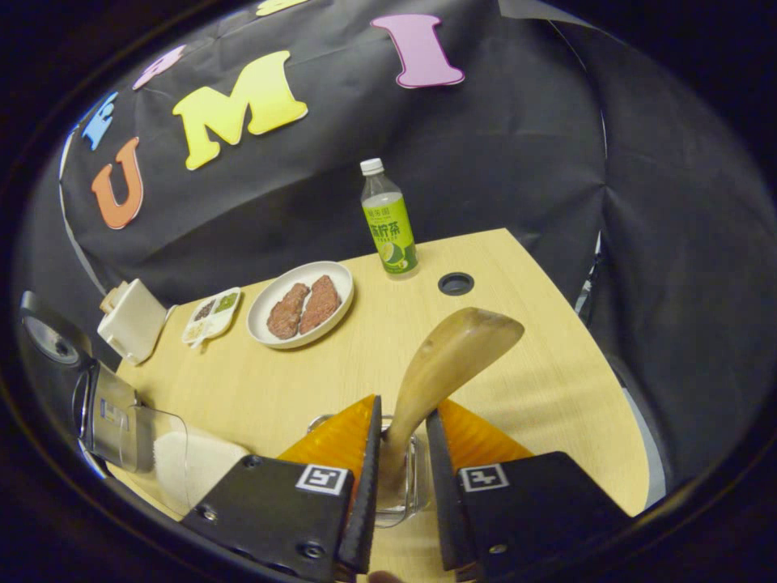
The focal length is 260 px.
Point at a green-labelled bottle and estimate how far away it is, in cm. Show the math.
Position in the image: (386, 223)
Edge pixels: (367, 221), (407, 211)
Apparent span = √((407 − 367)² + (221 − 211)²) = 41 px
Real span ≈ 6.0 cm
Depth = focal length × real span / apparent span = 260 × 6.0 / 41 = 38.0 cm
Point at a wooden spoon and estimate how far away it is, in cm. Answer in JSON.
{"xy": [439, 372], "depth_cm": 9.6}
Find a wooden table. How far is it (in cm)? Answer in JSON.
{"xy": [528, 380], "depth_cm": 23.7}
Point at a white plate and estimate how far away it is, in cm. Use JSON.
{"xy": [301, 304], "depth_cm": 43.4}
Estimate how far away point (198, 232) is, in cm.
53.4
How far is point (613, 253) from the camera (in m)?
0.565
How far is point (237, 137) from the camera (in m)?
0.411
